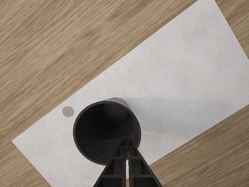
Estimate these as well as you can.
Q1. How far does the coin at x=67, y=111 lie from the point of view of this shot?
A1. 23.6 cm.

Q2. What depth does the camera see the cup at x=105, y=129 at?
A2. 20.6 cm.

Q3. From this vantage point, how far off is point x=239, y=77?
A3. 21.9 cm.

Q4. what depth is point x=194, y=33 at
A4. 21.0 cm.

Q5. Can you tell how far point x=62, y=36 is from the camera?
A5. 21.8 cm.

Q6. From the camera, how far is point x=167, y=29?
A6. 21.1 cm.

